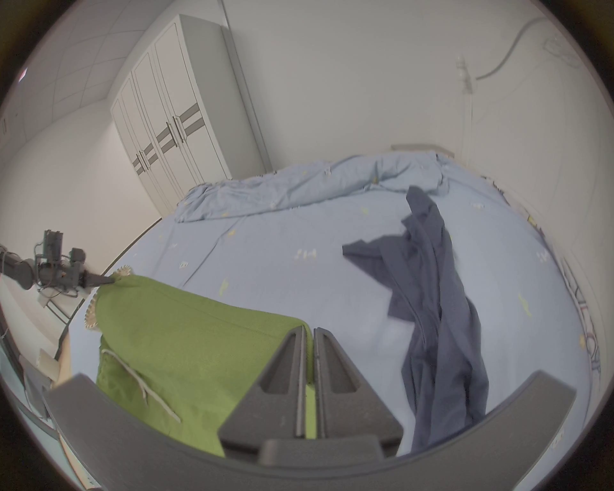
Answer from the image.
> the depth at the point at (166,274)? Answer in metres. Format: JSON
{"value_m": 0.438}
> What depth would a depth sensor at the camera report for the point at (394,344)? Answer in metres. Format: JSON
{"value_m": 0.193}
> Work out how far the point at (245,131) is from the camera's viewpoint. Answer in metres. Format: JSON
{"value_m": 1.253}
